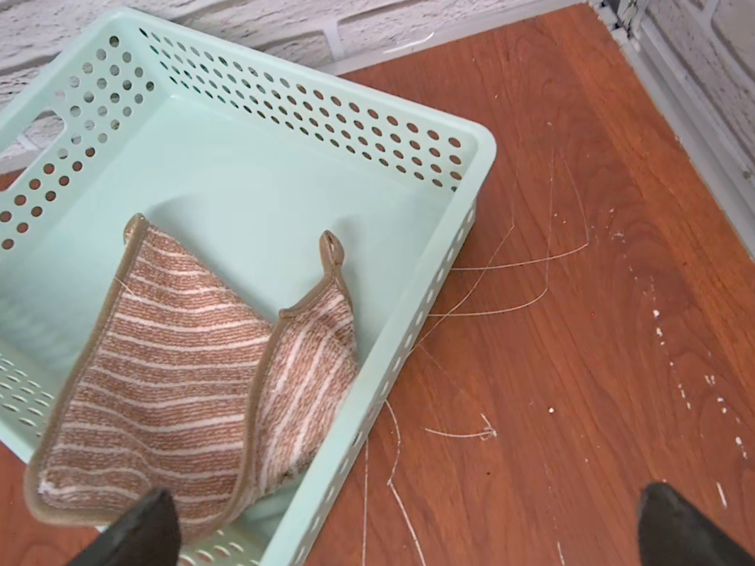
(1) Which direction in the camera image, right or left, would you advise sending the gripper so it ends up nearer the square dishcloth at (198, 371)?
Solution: Left
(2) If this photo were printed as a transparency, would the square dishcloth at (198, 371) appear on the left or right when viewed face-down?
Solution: Right
